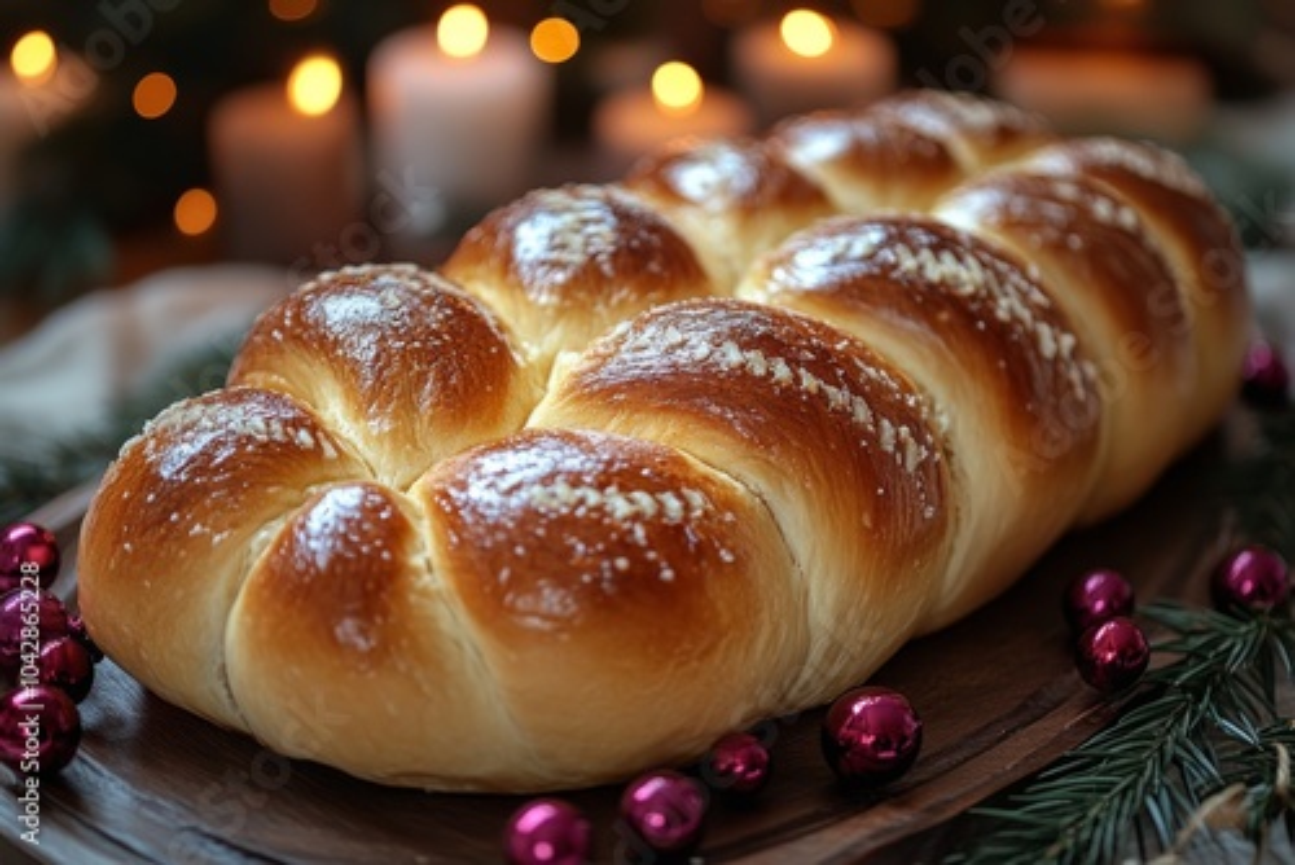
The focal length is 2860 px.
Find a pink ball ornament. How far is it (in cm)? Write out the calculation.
Location: (871, 736)
Edges: (832, 770), (907, 703)
Size in the image = √((907 − 832)² + (770 − 703)²) = 101 px
Real size ≈ 2.2 cm
Distance from the camera = focal length × real size / size in the image = 2860 × 2.2 / 101 = 62.3 cm
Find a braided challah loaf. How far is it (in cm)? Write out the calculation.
Location: (672, 446)
Edges: (102, 643), (1231, 249)
Size in the image = √((1231 − 102)² + (643 − 249)²) = 1196 px
Real size ≈ 27.2 cm
Distance from the camera = focal length × real size / size in the image = 2860 × 27.2 / 1196 = 65.0 cm
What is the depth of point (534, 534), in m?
0.606
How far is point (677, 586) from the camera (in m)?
0.609
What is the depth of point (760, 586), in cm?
62.2
